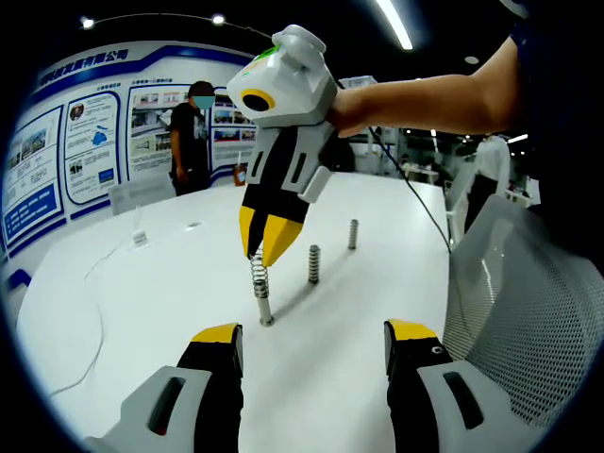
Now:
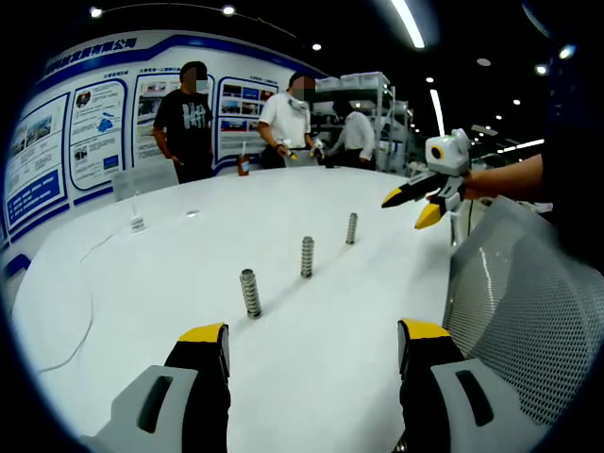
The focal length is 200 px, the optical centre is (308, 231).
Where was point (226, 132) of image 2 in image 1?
[219, 142]
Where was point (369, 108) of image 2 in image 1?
hidden
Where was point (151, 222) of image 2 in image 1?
[153, 235]
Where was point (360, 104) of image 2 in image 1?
hidden
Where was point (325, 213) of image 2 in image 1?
[325, 220]
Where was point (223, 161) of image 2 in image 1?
[217, 172]
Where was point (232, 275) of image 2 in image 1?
[241, 285]
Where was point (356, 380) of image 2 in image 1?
[369, 377]
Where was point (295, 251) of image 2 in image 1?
[302, 259]
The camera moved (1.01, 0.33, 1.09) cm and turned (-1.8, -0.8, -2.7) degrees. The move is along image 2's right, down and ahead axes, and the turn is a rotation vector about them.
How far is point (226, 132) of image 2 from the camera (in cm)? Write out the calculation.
Same point in image 1: (219, 142)
Lens distortion: too large to triangulate
Estimated depth ≈ 206.7 cm
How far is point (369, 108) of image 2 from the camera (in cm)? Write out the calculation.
Same point in image 1: hidden, so can't triangulate
Estimated depth ≈ 242.9 cm
